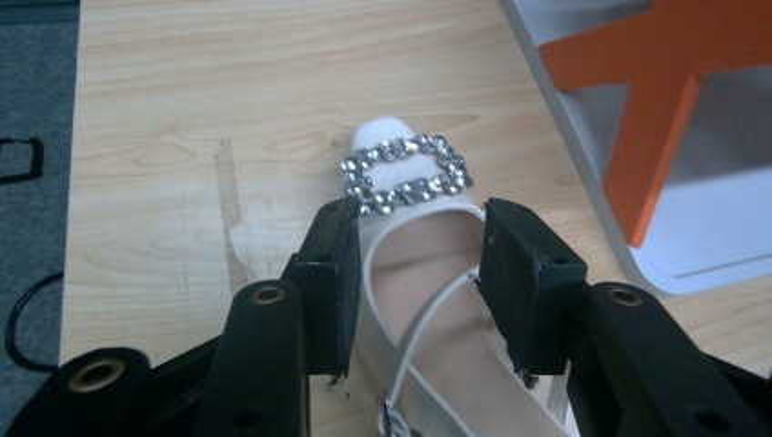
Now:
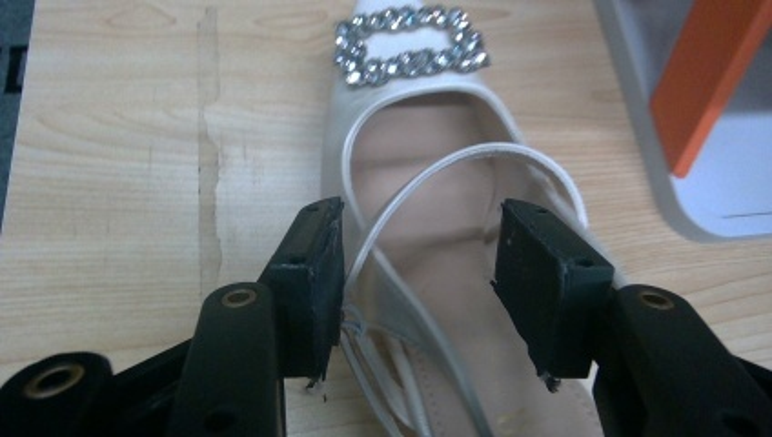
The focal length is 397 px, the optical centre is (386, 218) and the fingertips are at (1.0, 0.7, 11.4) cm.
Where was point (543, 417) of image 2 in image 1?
out of view
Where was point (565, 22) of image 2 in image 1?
[524, 120]
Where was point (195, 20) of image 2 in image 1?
[213, 152]
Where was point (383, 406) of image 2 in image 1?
out of view
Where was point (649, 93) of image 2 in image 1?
[601, 176]
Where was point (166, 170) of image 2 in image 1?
[202, 291]
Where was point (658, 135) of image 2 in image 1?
[613, 212]
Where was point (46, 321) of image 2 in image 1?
out of view
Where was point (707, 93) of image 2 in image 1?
[649, 173]
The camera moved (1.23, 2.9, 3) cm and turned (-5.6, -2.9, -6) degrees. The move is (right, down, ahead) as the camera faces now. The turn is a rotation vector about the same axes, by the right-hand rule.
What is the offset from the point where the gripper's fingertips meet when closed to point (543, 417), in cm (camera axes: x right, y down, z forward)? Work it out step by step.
Match in image 1: out of view, so can't triangulate
Depth by eye ≈ 14.6 cm
Right of the camera = (x − centre x) × depth ÷ focal length = (543 − 386) × 14.6 ÷ 397 = 5.8 cm
Down from the camera = (y − centre y) × depth ÷ focal length = (417 − 218) × 14.6 ÷ 397 = 7.3 cm
From the fingertips = (right, down, depth) − fingertips = (5.8, 7.3, 14.6) − (1.0, 0.7, 11.4) = (4.8, 6.6, 3.2) cm
Would closing now pinch that exact spot? no
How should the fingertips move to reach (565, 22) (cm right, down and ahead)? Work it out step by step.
Match in image 1: (524, 120)
Lens distortion: small
Corrected for the turn = (524, 120) rotated by (5.6, 2.9, 6) degrees = (563, 92)
Parallax in y = 92 − 22 = 70 px
Pixels from centre = 92 − 218 = -126 px
Depth = (focal length × move down − pixels from centre × move ahead) ÷ parallax = (397 × 2.9 − (-126) × 3) ÷ 70 = (1151.3 − (-378)) ÷ 70 = 1529.3 ÷ 70 = 21.8 cm
Right of the camera ≈ 10.0 cm
Down from the camera ≈ -10.9 cm
From the fingertips = (right, down, depth) − fingertips = (10.0, -10.9, 21.8) − (1.0, 0.7, 11.4) = (9.0, -11.6, 10.4) cm
Would closing now pinch that exact spot? no
